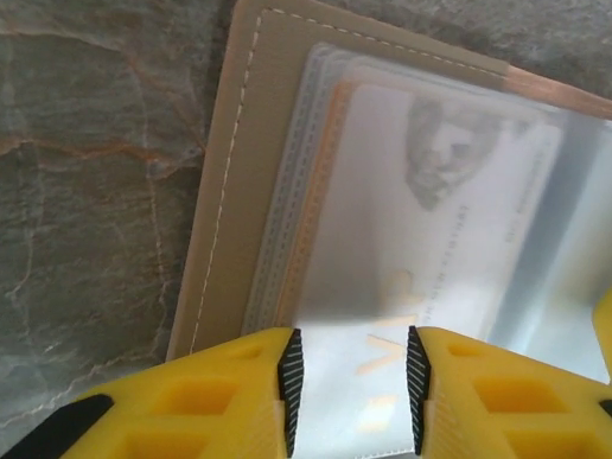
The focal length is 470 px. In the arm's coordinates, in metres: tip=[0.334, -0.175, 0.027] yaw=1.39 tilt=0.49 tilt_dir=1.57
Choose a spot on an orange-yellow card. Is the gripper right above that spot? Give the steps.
Orange-yellow card: pixel (333, 198)
Where the gripper would land: (339, 329)
Error right in the image ≈ 0.001 m
Error up in the image ≈ 0.030 m
Image right, in the arm's axes = (cos(yaw), sin(yaw)) = (cos(1.39), sin(1.39)) = (0.180, 0.984)
Image up, in the arm's axes = (-sin(yaw), cos(yaw)) = (-0.984, 0.180)
Move = error right × image right + error up × image up = 0.001 × (0.180, 0.984) + 0.030 × (-0.984, 0.180) = (-0.029, 0.006) m
New position = tip + move = (0.334, -0.175) + (-0.029, 0.006) = (0.305, -0.169) m
Length of the move = √((-0.029)² + 0.006²) = 0.030 m
Lined up (within 0.02 m)? 0.030 ≥ 0.02, so no
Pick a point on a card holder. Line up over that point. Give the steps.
Card holder: pixel (229, 163)
Where the gripper would land: (339, 329)
Error right in the image ≈ -0.017 m
Error up in the image ≈ 0.039 m
Image right, in the arm's axes = (cos(yaw), sin(yaw)) = (cos(1.39), sin(1.39)) = (0.180, 0.984)
Image up, in the arm's axes = (-sin(yaw), cos(yaw)) = (-0.984, 0.180)
Move = error right × image right + error up × image up = -0.017 × (0.180, 0.984) + 0.039 × (-0.984, 0.180) = (-0.041, -0.010) m
New position = tip + move = (0.334, -0.175) + (-0.041, -0.010) = (0.293, -0.185) m
Length of the move = √((-0.041)² + (-0.010)²) = 0.042 m
Lined up to begin with (within 0.02 m)? 0.042 ≥ 0.02, so no
